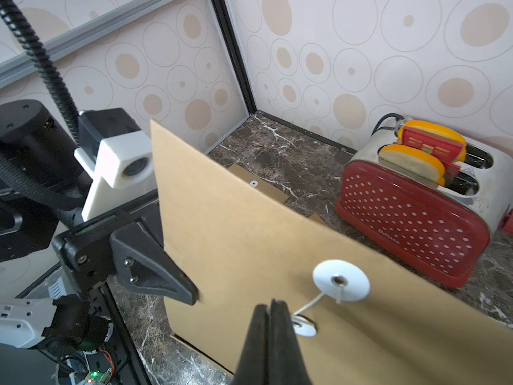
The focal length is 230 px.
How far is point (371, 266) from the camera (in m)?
0.084
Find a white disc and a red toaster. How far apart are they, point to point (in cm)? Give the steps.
White disc: pixel (342, 281), depth ≈ 9.8 cm
Red toaster: pixel (434, 224), depth ≈ 36.1 cm
Gap in the image plane ≈ 23.1 cm
Depth gap = 36.1 - 9.8 = 26.3 cm
Distance = sqrt(gap in the image plane^2 + depth gap^2) = sqrt(23.1^2 + 26.3^2) = 35.0 cm
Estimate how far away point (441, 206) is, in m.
0.341
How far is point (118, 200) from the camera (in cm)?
19.6
